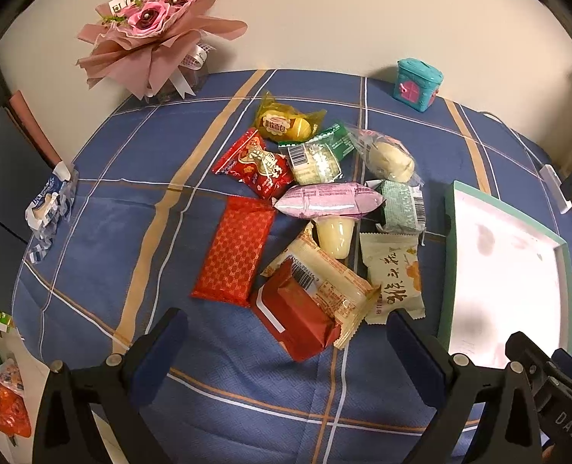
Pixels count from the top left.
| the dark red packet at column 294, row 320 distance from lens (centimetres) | 16.4 |
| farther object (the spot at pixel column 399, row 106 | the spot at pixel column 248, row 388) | spot at pixel column 399, row 106 |
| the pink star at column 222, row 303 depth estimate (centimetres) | not visible |
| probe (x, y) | not found |
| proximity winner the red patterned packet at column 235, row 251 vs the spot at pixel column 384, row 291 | spot at pixel column 384, row 291 |
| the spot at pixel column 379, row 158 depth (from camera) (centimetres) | 22.8 |
